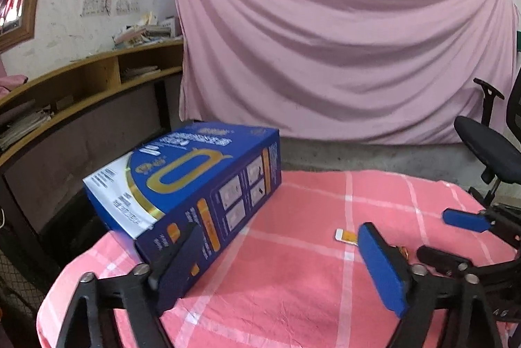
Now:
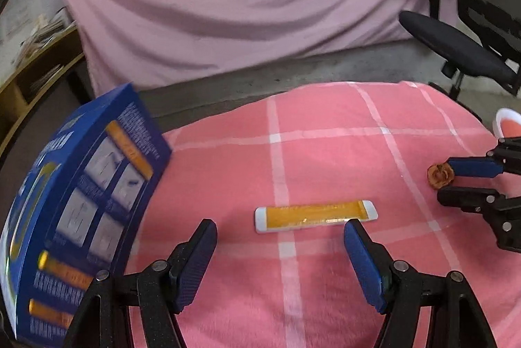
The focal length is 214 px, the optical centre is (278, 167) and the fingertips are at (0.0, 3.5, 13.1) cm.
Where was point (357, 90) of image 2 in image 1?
[406, 180]
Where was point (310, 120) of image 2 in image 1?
[372, 192]
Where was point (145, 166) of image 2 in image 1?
[268, 184]
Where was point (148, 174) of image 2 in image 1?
[268, 190]
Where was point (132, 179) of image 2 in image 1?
[261, 188]
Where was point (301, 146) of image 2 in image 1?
[364, 207]
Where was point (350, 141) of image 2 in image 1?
[394, 212]
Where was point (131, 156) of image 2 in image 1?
[266, 174]
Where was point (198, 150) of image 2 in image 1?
[296, 190]
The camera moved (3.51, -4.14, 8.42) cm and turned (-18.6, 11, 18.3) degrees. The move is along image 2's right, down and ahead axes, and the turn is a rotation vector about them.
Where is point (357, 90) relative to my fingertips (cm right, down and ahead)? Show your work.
Same point in image 1: (406, 180)
Lens distortion: too large to triangulate
Estimated depth ≈ 20.7 cm
Right of the camera ≈ 8.5 cm
Down from the camera ≈ -8.2 cm
Offset = (right, down, depth) − fingertips = (8.5, -8.2, 20.7) − (0.0, 3.5, 13.1) = (8.5, -11.7, 7.6) cm
Would closing now pinch that exact spot? no
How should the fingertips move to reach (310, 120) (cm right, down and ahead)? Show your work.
Same point in image 1: (372, 192)
Lens distortion: too large to triangulate
Estimated depth ≈ 18.1 cm
Right of the camera = (x − centre x) × depth / focal length = (310 − 278) × 18.1 / 214 = 2.7 cm
Down from the camera = (y − centre y) × depth / focal length = (120 − 167) × 18.1 / 214 = -4.0 cm
Offset = (right, down, depth) − fingertips = (2.7, -4.0, 18.1) − (0.0, 3.5, 13.1) = (2.7, -7.5, 5.0) cm
Would closing now pinch that exact spot? no
